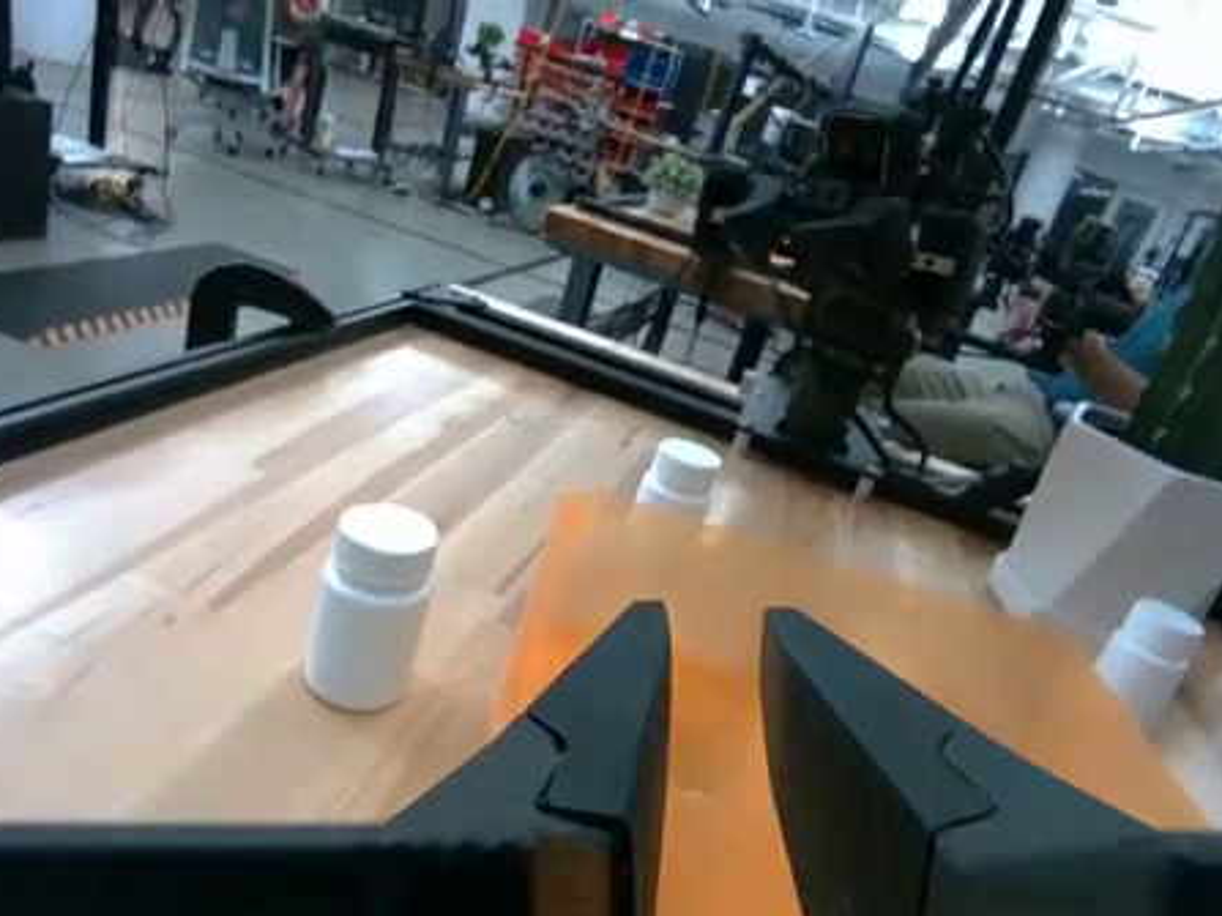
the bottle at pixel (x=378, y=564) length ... 7.9 cm
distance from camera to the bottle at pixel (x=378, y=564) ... 30.7 cm
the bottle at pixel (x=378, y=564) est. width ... 3.6 cm
